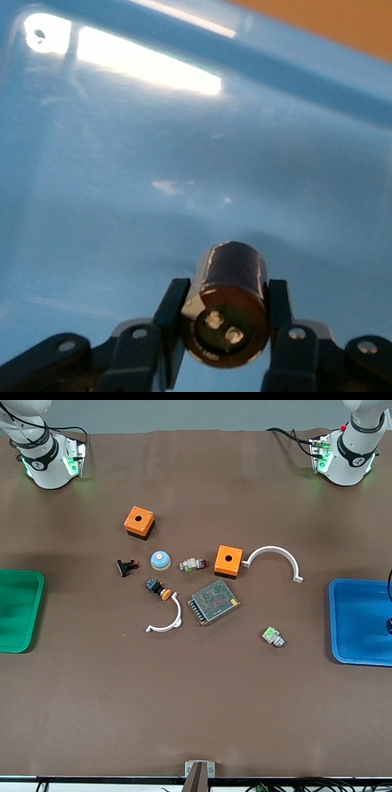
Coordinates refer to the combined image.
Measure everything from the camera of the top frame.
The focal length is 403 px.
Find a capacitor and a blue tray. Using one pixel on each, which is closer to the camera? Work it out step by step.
Capacitor: pixel (226, 305), depth: about 12.7 cm
Blue tray: pixel (230, 152), depth: about 19.8 cm
Depths: 12.7 < 19.8
Closer: capacitor
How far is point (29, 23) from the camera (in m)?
0.186
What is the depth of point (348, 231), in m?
0.206
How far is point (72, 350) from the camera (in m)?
0.108
